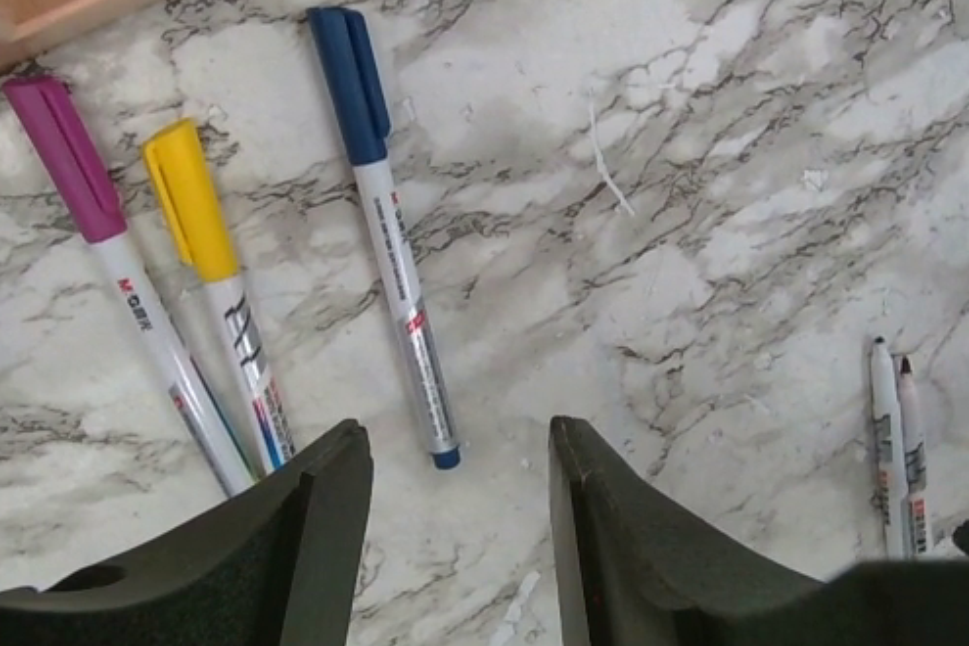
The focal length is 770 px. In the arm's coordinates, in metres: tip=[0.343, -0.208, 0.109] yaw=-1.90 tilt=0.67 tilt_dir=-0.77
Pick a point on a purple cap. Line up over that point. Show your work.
Purple cap: pixel (42, 102)
Where the gripper would land: (369, 320)
Error right in the image ≈ -0.078 m
Error up in the image ≈ 0.063 m
Image right, in the arm's axes = (cos(yaw), sin(yaw)) = (cos(-1.90), sin(-1.90)) = (-0.323, -0.946)
Image up, in the arm's axes = (-sin(yaw), cos(yaw)) = (0.946, -0.323)
Move = error right × image right + error up × image up = -0.078 × (-0.323, -0.946) + 0.063 × (0.946, -0.323) = (0.085, 0.053) m
Target = tip + move = (0.343, -0.208) + (0.085, 0.053) = (0.428, -0.155) m
Distance to move = √(0.085² + 0.053²) = 0.100 m
Lined up before the move (within 0.02 m)? 0.100 ≥ 0.02, so no
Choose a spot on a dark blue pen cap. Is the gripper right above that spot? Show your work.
Dark blue pen cap: pixel (341, 36)
Where the gripper would land: (369, 320)
Error right in the image ≈ -0.006 m
Error up in the image ≈ 0.079 m
Image right, in the arm's axes = (cos(yaw), sin(yaw)) = (cos(-1.90), sin(-1.90)) = (-0.323, -0.946)
Image up, in the arm's axes = (-sin(yaw), cos(yaw)) = (0.946, -0.323)
Move = error right × image right + error up × image up = -0.006 × (-0.323, -0.946) + 0.079 × (0.946, -0.323) = (0.077, -0.020) m
Target = tip + move = (0.343, -0.208) + (0.077, -0.020) = (0.420, -0.228) m
Distance to move = √(0.077² + (-0.020)²) = 0.080 m
Lined up (within 0.02 m)? 0.080 ≥ 0.02, so no
